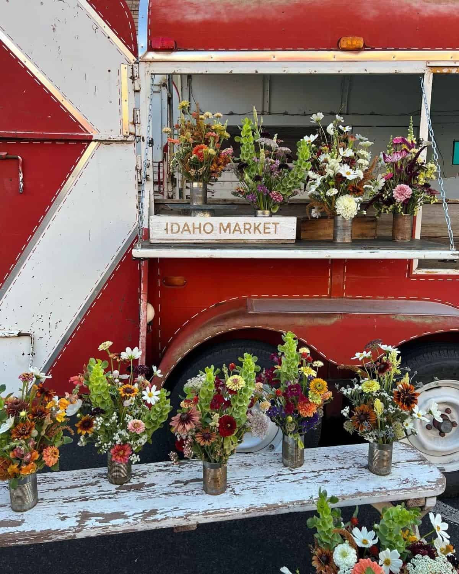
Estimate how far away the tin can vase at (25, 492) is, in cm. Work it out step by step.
Opposite edges: (25, 477), (24, 511)
Real size ≈ 14.3 cm
Size in pixels = √((25 − 24)² + (511 − 477)²) = 34 px
Focal length ≈ 430 px
Depth = focal length × real size ÷ size in pixels = 430 × 14.3 ÷ 34 = 180.9 cm
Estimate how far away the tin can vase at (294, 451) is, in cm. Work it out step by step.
Opposite edges: (293, 437), (293, 468)
Real size ≈ 15.3 cm
Size in pixels = 468 − 437 = 31 px
Depth = focal length × real size ÷ size in pixels = 430 × 15.3 ÷ 31 = 212.2 cm
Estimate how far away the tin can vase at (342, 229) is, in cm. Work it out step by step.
Opposite edges: (339, 216), (339, 243)
Real size ≈ 16.1 cm
Size in pixels = 243 − 216 = 27 px
Depth = focal length × real size ÷ size in pixels = 430 × 16.1 ÷ 27 = 256.4 cm
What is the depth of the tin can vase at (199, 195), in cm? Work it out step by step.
Opposite edges: (198, 182), (198, 205)
Real size ≈ 14.3 cm
Size in pixels = 205 − 182 = 23 px
Depth = focal length × real size ÷ size in pixels = 430 × 14.3 ÷ 23 = 267.3 cm
